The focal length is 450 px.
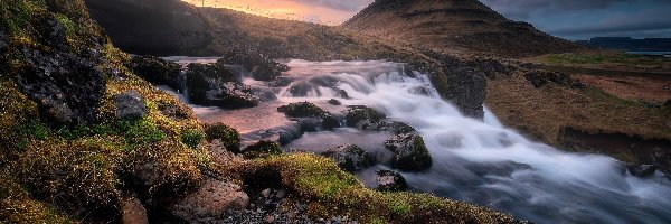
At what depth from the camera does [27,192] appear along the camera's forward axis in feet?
27.4

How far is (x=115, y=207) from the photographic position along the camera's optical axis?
9.54m

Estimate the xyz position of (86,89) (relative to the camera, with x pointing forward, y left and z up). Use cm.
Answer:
(1273, 699, 64)

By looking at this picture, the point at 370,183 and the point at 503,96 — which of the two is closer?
the point at 370,183

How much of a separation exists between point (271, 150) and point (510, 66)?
209 ft

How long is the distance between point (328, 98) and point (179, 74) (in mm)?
11350

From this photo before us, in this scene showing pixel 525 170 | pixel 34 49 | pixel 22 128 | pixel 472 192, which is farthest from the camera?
pixel 525 170

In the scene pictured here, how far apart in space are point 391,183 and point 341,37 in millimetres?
54239

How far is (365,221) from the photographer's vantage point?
37.2 ft

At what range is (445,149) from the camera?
91.6 feet

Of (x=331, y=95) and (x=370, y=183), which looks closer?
(x=370, y=183)

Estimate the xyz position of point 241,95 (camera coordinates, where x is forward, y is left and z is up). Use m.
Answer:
(29.00, 6.05, 1.04)

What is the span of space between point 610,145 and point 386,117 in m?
18.8

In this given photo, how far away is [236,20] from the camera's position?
201ft

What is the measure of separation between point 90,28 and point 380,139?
47.1ft

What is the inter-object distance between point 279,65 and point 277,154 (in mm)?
25317

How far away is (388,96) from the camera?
1516 inches

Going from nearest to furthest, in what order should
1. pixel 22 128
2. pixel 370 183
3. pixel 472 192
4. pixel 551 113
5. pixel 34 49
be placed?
pixel 22 128 < pixel 34 49 < pixel 370 183 < pixel 472 192 < pixel 551 113

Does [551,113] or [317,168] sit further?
[551,113]

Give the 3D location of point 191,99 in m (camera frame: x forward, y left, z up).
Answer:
(27.50, 8.72, 0.78)

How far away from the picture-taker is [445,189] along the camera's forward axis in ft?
69.4

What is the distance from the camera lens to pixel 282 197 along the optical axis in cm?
1229

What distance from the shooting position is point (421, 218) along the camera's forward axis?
1197 centimetres
